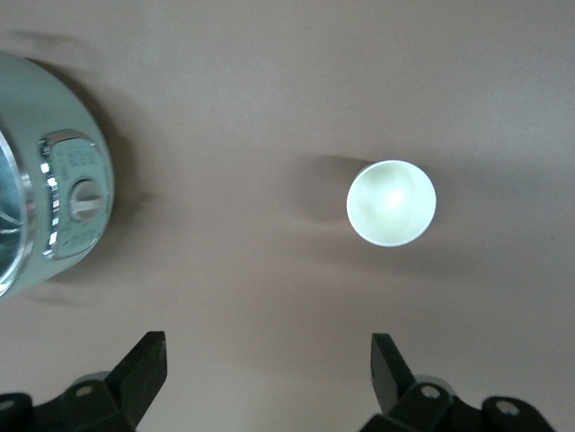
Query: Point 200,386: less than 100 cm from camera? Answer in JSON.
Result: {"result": true}
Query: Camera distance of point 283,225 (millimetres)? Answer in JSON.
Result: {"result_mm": 405}
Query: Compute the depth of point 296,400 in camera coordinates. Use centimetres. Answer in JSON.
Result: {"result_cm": 47}
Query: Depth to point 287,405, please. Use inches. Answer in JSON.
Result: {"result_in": 19}
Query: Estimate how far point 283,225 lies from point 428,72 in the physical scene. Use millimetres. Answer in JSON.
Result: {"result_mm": 221}
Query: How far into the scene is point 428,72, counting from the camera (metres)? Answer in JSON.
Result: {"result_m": 0.35}
